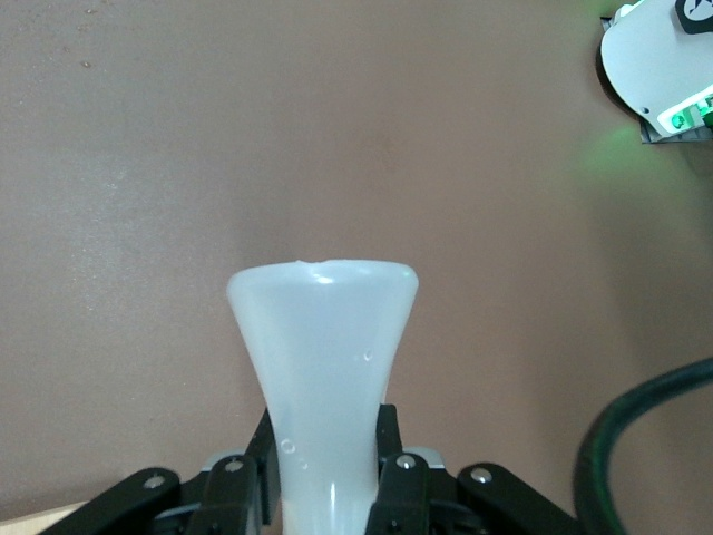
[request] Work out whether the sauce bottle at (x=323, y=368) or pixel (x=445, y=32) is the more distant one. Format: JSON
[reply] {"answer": "pixel (x=445, y=32)"}
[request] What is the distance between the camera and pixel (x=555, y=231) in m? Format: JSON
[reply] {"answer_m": 0.456}
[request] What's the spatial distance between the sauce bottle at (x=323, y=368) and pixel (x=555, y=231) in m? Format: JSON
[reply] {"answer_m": 0.402}
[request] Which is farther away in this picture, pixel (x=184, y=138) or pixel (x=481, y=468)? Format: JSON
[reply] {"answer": "pixel (x=184, y=138)"}
